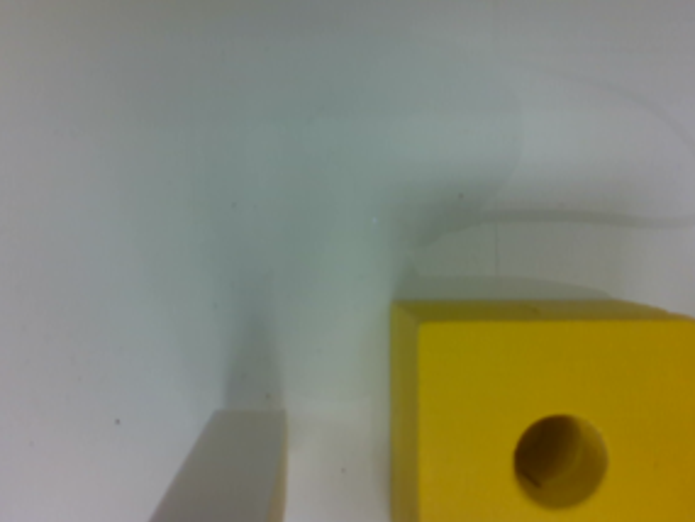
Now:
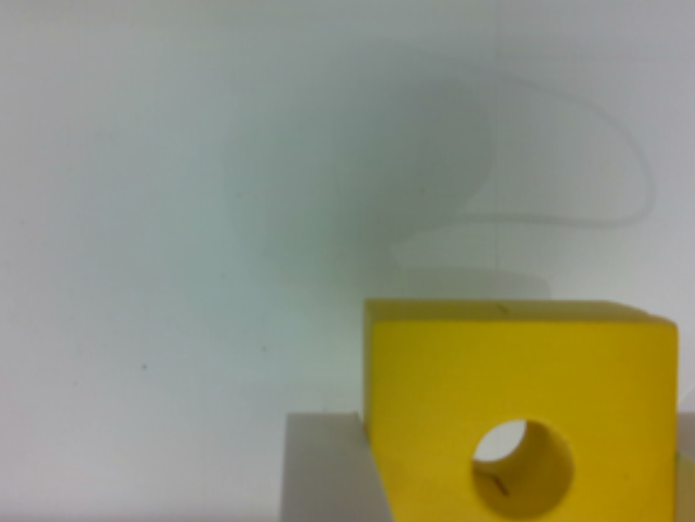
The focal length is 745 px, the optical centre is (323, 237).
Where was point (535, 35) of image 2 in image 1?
[604, 5]
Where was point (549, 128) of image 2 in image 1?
[623, 120]
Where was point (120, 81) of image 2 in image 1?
[91, 69]
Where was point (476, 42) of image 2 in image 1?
[532, 15]
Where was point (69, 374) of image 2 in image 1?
[32, 435]
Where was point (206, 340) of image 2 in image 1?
[202, 389]
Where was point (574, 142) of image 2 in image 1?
[653, 137]
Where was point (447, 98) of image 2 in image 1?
[497, 85]
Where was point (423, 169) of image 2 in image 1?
[468, 173]
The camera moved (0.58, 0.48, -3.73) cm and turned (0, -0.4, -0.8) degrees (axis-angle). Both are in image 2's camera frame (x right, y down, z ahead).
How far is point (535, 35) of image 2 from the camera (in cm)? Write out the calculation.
Same point in image 1: (604, 5)
Lens distortion: small
Without the rotation = (604, 5) rotated by (0, 0.4, 0.8) degrees = (613, 8)
Disparity in x = 613 - 535 = 78 px
Pixels from centre = 613 - 323 = 290 px
Depth = (focal length × move right - pixels from centre × move ahead) / disparity = (745 × 0.58 - 290 × (-3.73)) / 78 = (432.1 - (-1081.7)) / 78 = 1513.8 / 78 = 19.4 cm
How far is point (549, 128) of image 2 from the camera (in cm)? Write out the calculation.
Same point in image 1: (623, 120)
Lens distortion: small
Without the rotation = (623, 120) rotated by (0, 0.4, 0.8) degrees = (631, 124)
Disparity in x = 631 - 549 = 82 px
Pixels from centre = 631 - 323 = 308 px
Depth = (focal length × move right - pixels from centre × move ahead) / disparity = (745 × 0.58 - 308 × (-3.73)) / 82 = (432.1 - (-1148.84)) / 82 = 1580.94 / 82 = 19.3 cm
